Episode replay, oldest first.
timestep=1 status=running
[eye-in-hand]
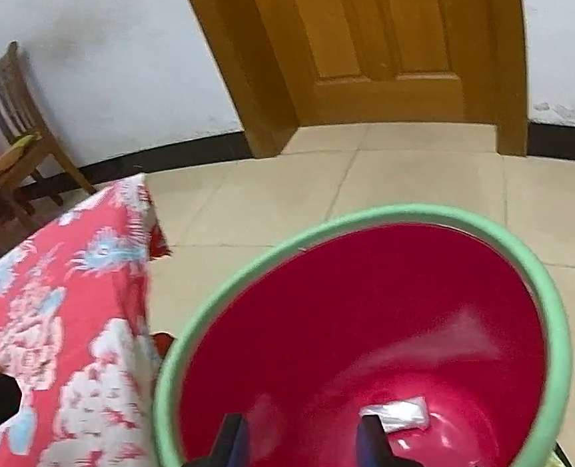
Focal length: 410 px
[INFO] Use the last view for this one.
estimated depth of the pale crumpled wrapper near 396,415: 39.0 cm
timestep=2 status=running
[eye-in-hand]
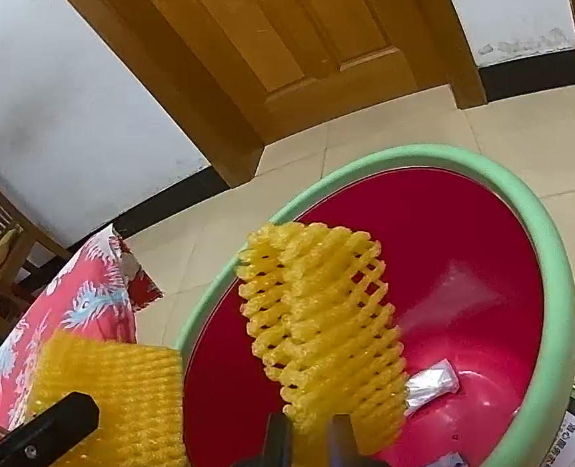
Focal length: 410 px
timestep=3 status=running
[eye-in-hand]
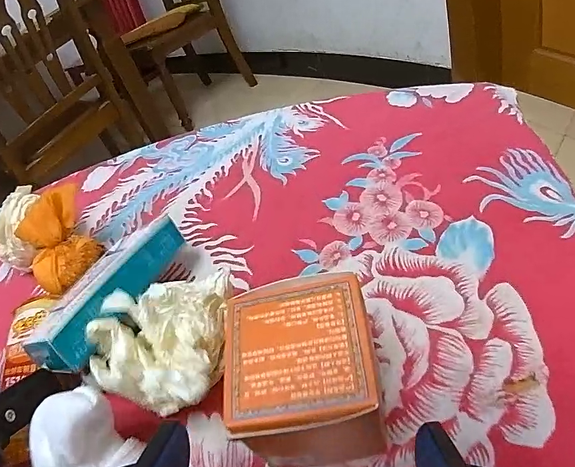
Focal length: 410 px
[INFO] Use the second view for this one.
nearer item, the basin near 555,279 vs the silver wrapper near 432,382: the basin
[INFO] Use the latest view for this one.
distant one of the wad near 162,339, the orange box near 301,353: the wad
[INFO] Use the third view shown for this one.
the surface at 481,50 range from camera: 115.6 cm
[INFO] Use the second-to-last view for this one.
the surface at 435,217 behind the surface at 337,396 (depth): 15.1 cm
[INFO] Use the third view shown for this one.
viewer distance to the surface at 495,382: 13.2 cm
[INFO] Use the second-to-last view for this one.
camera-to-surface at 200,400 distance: 25.3 cm
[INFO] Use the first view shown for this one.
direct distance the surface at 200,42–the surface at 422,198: 91.6 cm
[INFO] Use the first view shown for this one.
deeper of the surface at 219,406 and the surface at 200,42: the surface at 200,42
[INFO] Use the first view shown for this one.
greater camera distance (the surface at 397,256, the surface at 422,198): the surface at 422,198
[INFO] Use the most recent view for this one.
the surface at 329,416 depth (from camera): 9.9 cm
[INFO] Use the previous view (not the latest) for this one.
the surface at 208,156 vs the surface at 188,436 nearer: the surface at 188,436
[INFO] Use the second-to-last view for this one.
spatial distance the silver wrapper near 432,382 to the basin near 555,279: 27.0 cm
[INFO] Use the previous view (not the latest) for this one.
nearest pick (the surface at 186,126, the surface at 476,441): the surface at 476,441
